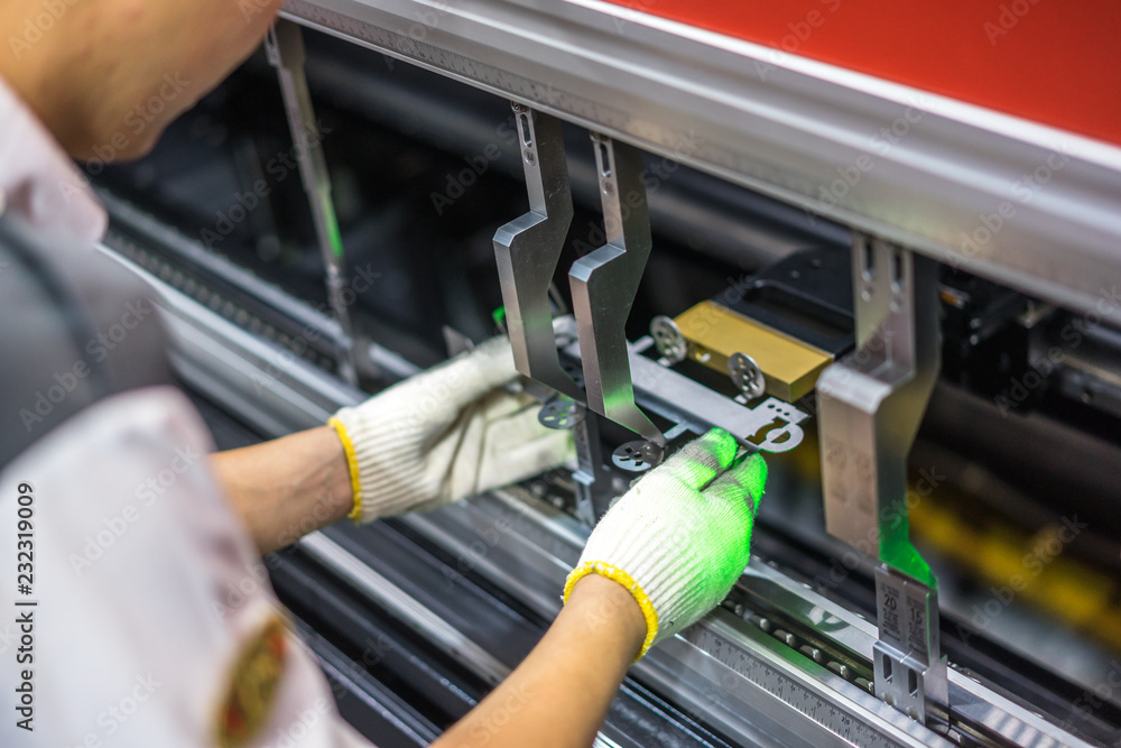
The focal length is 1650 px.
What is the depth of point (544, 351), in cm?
126.6
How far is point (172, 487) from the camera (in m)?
0.821
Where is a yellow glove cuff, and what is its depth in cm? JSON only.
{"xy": [350, 467], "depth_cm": 138.6}
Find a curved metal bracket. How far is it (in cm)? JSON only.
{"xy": [613, 288], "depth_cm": 117.7}
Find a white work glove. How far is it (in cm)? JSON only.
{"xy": [445, 436], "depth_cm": 143.4}
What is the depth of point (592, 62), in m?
1.064
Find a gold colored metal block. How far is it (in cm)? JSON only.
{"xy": [756, 343], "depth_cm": 125.1}
